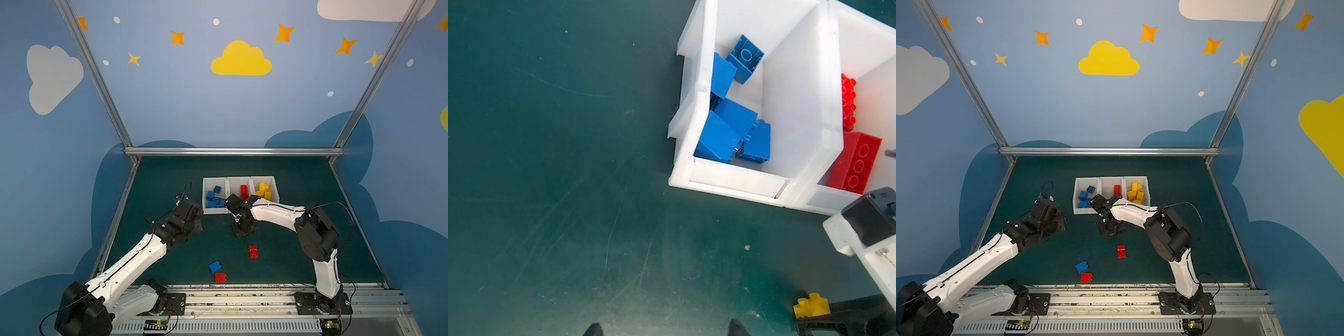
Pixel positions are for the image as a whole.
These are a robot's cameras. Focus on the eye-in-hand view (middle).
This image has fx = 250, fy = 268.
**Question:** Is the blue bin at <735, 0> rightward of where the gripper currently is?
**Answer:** yes

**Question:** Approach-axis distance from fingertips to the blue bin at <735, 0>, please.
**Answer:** That'd be 21.1 cm.

